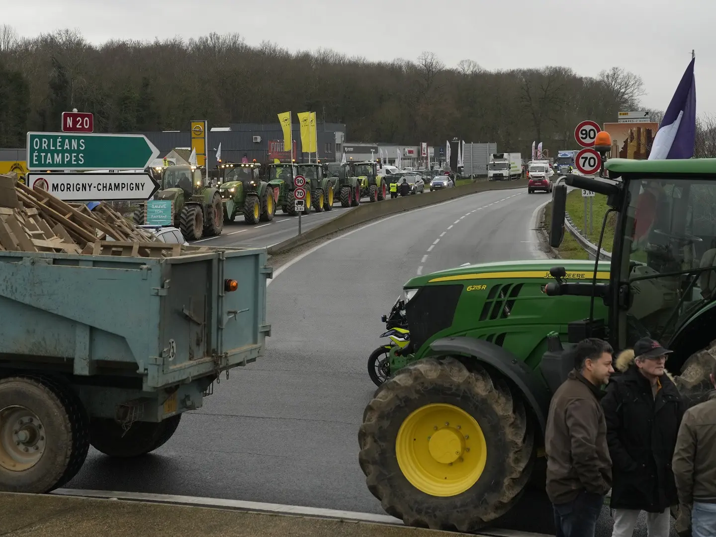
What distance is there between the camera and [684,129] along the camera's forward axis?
9.24m

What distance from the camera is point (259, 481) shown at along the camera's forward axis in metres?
8.23

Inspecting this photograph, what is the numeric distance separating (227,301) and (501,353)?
7.91 ft

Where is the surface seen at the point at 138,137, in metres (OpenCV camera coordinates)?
(-3.74, -2.23, 16.51)

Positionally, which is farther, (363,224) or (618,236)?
(363,224)

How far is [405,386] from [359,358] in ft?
26.0

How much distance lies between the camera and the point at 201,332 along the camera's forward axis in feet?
25.3

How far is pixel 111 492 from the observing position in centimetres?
800

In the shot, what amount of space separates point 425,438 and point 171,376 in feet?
6.56

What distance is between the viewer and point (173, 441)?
31.8ft

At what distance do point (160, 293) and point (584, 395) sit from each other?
3316 mm

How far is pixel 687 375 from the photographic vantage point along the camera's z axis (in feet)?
19.2

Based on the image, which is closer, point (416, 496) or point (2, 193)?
point (416, 496)

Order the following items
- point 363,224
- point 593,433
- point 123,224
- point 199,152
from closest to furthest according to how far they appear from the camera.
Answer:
point 593,433
point 123,224
point 363,224
point 199,152

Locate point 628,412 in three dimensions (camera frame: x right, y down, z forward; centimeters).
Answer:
(153, 82, 537)

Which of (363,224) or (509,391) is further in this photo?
(363,224)

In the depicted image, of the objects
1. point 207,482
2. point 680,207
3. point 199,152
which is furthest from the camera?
point 199,152

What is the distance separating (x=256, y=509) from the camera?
286 inches

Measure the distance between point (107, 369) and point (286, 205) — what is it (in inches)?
1580

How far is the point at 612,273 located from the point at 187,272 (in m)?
3.23

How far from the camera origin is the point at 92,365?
7435mm

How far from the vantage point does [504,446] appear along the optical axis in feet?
21.2

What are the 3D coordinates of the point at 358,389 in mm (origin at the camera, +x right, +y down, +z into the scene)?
(4, 1561, 12346)
